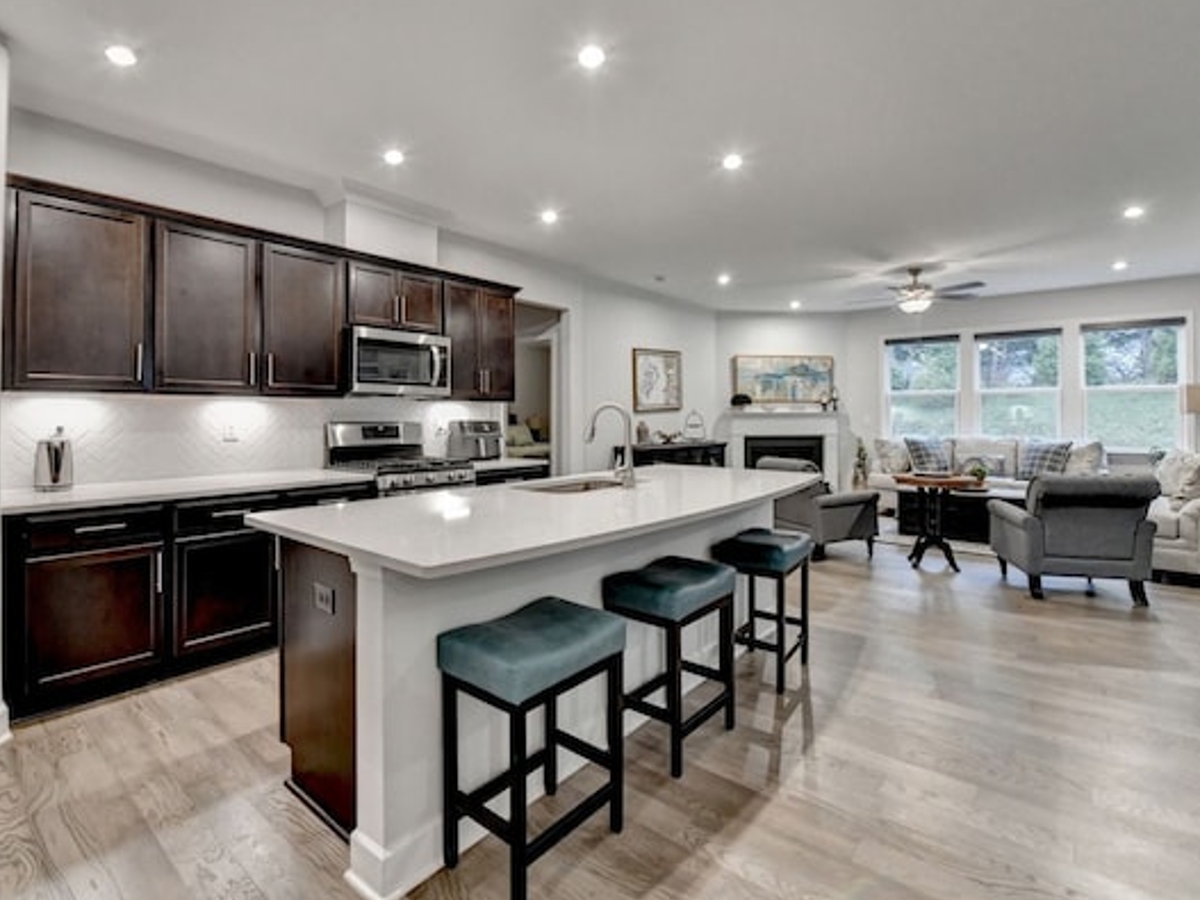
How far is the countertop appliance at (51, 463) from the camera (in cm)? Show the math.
Edge pixels: (57, 426), (57, 491)
Actual size: about 31.4 cm
Size in pixels = 491 - 426 = 65 px
Focal length: about 610 px
Distance from the camera = focal length * actual size / size in pixels = 610 * 31.4 / 65 = 294.7 cm
